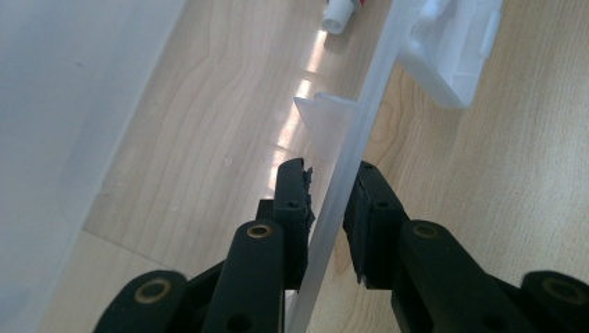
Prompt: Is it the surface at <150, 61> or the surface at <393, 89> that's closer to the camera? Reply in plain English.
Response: The surface at <393, 89> is closest.

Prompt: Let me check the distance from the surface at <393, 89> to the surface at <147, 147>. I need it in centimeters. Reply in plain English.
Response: It's about 16.0 centimeters.

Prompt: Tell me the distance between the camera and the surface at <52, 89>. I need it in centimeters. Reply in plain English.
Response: Depth: 21.4 centimeters.

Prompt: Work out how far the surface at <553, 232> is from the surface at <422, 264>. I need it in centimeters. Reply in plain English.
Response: Roughly 14.3 centimeters.

